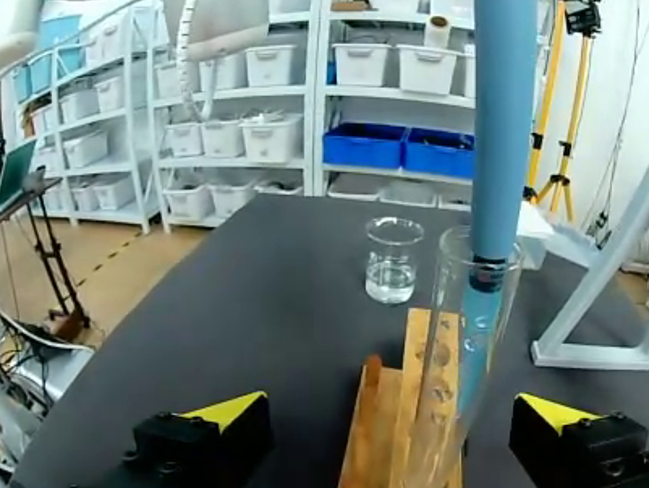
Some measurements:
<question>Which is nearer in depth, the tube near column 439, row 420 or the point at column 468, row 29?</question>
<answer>The tube near column 439, row 420</answer>
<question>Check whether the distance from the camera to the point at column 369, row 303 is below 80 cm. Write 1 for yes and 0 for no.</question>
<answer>1</answer>
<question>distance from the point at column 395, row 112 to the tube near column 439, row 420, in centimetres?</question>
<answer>229.1 cm</answer>
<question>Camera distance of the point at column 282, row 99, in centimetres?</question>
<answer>216.5 cm</answer>
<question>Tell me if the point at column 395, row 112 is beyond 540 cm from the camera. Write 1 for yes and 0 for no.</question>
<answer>0</answer>
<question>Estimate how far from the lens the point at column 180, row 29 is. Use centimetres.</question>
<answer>24.8 cm</answer>
